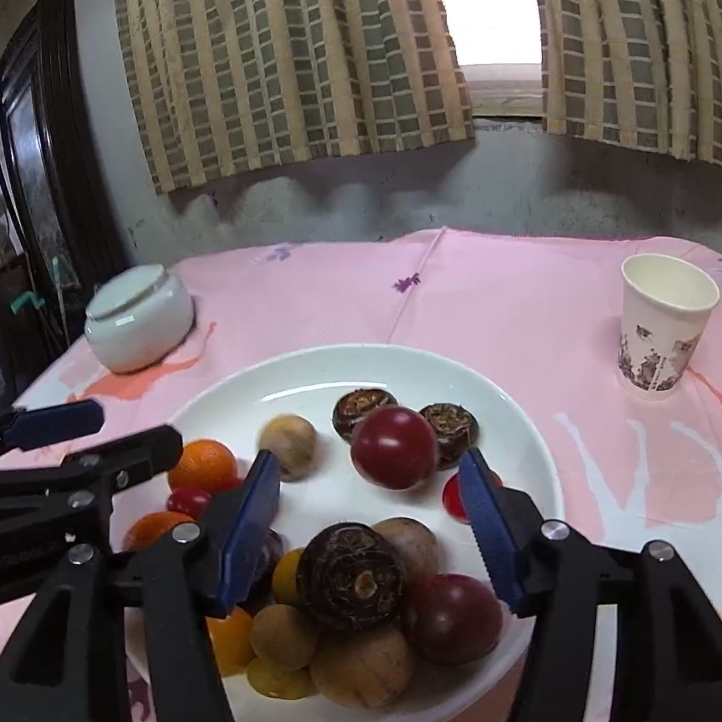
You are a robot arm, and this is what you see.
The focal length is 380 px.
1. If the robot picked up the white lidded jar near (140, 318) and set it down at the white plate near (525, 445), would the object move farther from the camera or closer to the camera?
closer
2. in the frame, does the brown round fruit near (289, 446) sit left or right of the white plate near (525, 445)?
left
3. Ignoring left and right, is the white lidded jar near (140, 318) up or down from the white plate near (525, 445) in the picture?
up
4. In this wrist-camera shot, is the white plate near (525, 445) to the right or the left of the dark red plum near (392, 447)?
right
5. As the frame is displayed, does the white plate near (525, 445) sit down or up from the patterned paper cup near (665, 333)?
down
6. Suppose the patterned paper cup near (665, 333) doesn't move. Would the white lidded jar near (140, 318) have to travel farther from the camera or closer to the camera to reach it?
closer
